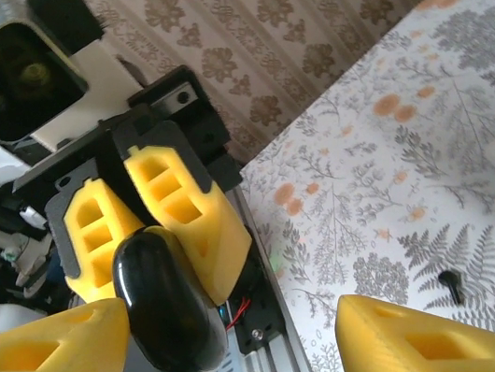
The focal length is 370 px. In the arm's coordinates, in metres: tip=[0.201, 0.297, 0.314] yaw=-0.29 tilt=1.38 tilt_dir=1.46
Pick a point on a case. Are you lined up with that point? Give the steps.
Case: pixel (164, 306)
Going straight down, the gripper lands: below the picture
Offset right in the picture ≈ -0.012 m
Offset up in the picture ≈ 0.002 m
Picture right, in the arm's axes = (cos(yaw), sin(yaw)) = (cos(-0.29), sin(-0.29)) = (0.958, -0.286)
Picture up, in the arm's axes = (-sin(yaw), cos(yaw)) = (0.286, 0.958)
Move = offset right · picture right + offset up · picture up = -0.012 · (0.958, -0.286) + 0.002 · (0.286, 0.958) = (-0.011, 0.005) m
Goal = tip + move = (0.201, 0.297) + (-0.011, 0.005) = (0.190, 0.302) m
Length of the move = √((-0.011)² + 0.005²) = 0.012 m
Lined up (within 0.02 m)? 0.012 < 0.02, so yes
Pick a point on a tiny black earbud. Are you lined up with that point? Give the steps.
Tiny black earbud: pixel (451, 279)
Going straight down, the gripper lands: below the picture
Offset right in the picture ≈ 0.015 m
Offset up in the picture ≈ 0.142 m
Picture right, in the arm's axes = (cos(yaw), sin(yaw)) = (cos(-0.29), sin(-0.29)) = (0.958, -0.286)
Picture up, in the arm's axes = (-sin(yaw), cos(yaw)) = (0.286, 0.958)
Move = offset right · picture right + offset up · picture up = 0.015 · (0.958, -0.286) + 0.142 · (0.286, 0.958) = (0.055, 0.132) m
Goal = tip + move = (0.201, 0.297) + (0.055, 0.132) = (0.256, 0.429) m
Length of the move = √(0.055² + 0.132²) = 0.143 m
Lined up (within 0.02 m)? 0.143 ≥ 0.02, so no
